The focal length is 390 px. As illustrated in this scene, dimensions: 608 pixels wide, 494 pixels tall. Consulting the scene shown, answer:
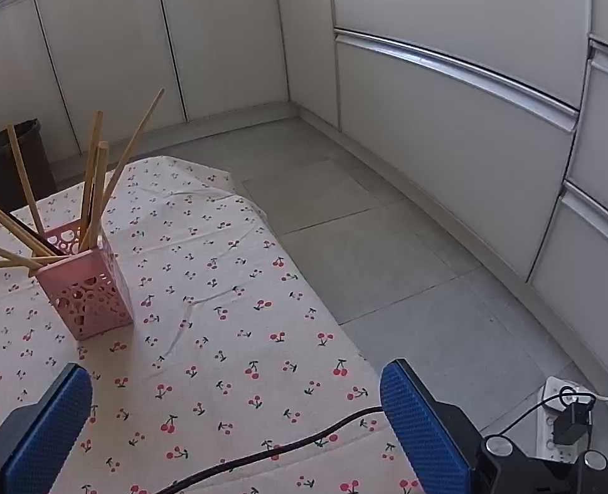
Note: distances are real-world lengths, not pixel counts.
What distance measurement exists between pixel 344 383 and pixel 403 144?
0.707 m

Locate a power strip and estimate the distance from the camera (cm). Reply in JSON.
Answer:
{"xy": [546, 425], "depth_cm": 47.3}

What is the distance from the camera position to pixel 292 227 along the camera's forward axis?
0.938 metres

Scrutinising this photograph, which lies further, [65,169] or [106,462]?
[65,169]

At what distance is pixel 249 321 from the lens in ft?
1.215

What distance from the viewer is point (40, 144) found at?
94.3 centimetres

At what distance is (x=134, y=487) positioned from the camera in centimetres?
23.3

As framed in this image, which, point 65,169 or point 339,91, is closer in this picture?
point 339,91

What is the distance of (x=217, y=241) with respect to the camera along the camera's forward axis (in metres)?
0.470

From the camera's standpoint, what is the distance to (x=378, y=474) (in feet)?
0.812

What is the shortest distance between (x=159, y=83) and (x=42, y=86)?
1.347ft

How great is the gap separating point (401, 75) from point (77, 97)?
3.347 feet

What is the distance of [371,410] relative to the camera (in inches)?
11.42

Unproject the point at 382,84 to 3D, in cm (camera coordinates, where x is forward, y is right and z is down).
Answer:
(86.9, 20.1, -39.0)

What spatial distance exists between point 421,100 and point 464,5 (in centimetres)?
25.1

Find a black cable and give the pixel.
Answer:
(208, 473)

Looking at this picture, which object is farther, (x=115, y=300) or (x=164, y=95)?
(x=164, y=95)

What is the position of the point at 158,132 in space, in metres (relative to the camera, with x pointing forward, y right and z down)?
(1.296, -0.517, -0.423)

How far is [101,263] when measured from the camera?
0.315 metres
